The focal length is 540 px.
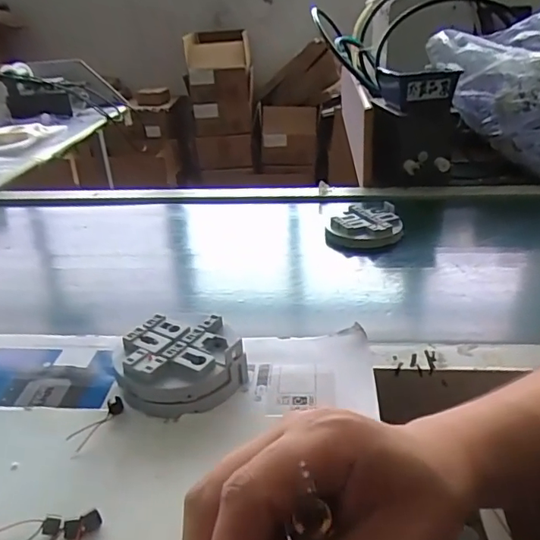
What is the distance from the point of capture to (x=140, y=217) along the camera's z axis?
0.887 metres

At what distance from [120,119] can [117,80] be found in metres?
1.212

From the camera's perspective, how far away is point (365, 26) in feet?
3.967

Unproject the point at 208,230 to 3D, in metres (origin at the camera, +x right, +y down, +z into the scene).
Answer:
(-0.110, -0.070, 0.957)

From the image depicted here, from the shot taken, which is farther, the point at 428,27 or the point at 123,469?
the point at 428,27

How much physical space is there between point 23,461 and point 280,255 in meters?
0.677

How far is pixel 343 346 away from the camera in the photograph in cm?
48.7

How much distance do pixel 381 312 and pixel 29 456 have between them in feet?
2.630

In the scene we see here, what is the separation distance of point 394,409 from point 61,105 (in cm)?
126.6

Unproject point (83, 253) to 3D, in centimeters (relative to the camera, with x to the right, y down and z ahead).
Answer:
(-33.7, -3.0, 96.9)

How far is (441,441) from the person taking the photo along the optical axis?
0.235 meters

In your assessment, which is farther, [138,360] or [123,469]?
[138,360]

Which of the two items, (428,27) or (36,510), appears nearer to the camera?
(36,510)

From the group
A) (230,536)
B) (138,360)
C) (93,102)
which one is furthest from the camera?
(93,102)

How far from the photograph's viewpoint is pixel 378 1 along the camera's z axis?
122.0cm

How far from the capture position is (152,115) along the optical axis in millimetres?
2540

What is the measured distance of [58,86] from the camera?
1.464 meters

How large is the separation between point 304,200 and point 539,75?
1.460 feet

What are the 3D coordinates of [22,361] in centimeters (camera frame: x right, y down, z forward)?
(-22.7, 8.4, 49.1)

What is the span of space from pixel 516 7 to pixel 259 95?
5.158ft

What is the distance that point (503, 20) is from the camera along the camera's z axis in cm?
120.7

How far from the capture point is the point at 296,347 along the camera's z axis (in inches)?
19.78

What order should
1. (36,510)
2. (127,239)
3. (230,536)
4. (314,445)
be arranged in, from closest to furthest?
(230,536) < (314,445) < (36,510) < (127,239)
